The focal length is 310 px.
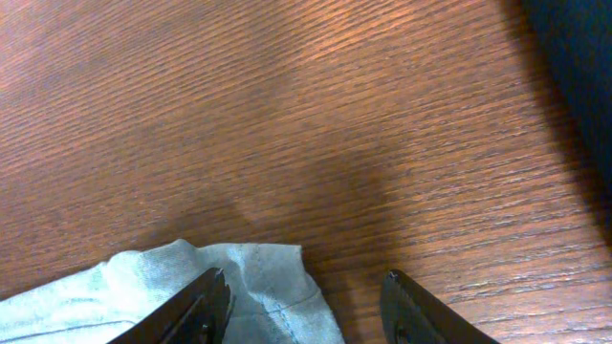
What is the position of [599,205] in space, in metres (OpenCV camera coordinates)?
(0.084, 0.010, 0.087)

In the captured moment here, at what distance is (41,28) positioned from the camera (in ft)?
0.534

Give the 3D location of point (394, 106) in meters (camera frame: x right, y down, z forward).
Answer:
(0.031, -0.022, 0.107)

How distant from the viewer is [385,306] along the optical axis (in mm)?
93

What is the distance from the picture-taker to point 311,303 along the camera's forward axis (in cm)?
10.4

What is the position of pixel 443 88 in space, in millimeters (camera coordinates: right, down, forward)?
(47, -28, 103)

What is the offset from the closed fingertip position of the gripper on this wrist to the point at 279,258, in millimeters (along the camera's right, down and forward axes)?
(-8, -4, 14)

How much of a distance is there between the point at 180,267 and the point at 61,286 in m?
0.067

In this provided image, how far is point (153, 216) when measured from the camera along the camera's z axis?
12.9 centimetres

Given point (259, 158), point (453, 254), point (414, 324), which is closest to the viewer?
point (414, 324)

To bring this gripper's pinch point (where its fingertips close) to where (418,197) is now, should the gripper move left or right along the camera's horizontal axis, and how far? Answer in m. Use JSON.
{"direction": "right", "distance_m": 0.038}

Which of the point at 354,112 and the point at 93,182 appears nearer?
the point at 354,112

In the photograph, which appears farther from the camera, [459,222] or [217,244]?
[217,244]

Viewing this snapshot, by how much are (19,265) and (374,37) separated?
0.189 m

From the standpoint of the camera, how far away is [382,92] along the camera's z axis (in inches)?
4.28

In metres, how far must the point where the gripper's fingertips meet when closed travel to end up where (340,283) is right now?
0.017

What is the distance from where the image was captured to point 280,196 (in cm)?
11.5

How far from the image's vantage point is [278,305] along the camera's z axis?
107 millimetres

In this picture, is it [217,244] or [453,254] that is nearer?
[453,254]

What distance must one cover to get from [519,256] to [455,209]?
0.071 ft

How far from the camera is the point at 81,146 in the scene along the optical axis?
0.476 feet

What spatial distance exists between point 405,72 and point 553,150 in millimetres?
51

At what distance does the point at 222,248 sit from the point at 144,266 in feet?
0.103

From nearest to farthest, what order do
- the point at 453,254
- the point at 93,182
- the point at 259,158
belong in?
the point at 453,254 < the point at 259,158 < the point at 93,182

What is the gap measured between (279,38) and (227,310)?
4.03 inches

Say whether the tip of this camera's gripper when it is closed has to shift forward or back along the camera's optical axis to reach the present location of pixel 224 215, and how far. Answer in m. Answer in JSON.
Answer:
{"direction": "forward", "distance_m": 0.025}

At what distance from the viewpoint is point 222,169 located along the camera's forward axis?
123 millimetres
